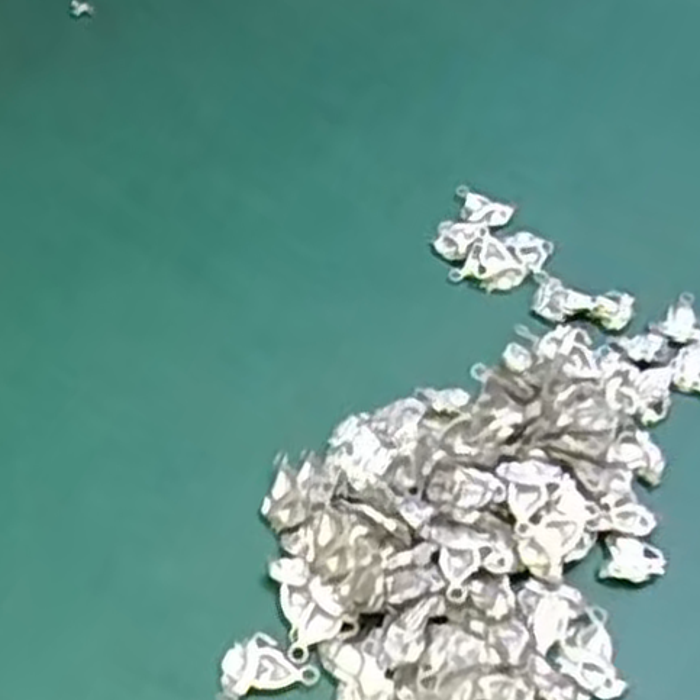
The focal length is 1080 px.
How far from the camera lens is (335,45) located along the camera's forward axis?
1.561ft

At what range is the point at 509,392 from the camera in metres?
0.32

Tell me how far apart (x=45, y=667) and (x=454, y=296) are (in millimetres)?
175

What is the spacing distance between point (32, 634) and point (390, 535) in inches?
3.73

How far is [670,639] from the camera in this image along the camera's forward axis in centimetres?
28.2

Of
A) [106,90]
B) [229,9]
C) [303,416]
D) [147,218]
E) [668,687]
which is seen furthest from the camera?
[229,9]

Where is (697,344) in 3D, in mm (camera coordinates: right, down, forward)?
(106, -2, 347)

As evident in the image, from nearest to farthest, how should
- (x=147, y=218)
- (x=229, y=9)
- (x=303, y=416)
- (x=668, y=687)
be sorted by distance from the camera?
1. (x=668, y=687)
2. (x=303, y=416)
3. (x=147, y=218)
4. (x=229, y=9)

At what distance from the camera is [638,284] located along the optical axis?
1.194 feet

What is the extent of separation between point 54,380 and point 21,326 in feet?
0.09

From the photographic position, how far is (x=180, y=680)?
0.886ft

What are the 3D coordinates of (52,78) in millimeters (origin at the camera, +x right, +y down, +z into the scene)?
(-127, -116, 446)

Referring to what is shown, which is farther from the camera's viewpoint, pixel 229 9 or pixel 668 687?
pixel 229 9

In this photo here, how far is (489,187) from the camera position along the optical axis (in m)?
0.41

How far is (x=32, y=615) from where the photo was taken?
28.0 centimetres

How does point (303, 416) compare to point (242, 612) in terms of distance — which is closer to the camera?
point (242, 612)

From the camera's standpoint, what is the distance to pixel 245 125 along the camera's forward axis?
0.43m

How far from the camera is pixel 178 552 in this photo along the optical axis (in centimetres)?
29.4

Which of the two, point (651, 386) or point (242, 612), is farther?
point (651, 386)

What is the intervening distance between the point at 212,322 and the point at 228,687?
0.13 meters

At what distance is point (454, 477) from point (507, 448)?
0.066ft

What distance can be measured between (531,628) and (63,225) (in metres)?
0.22

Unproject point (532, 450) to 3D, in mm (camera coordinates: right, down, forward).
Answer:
(49, 27, 304)
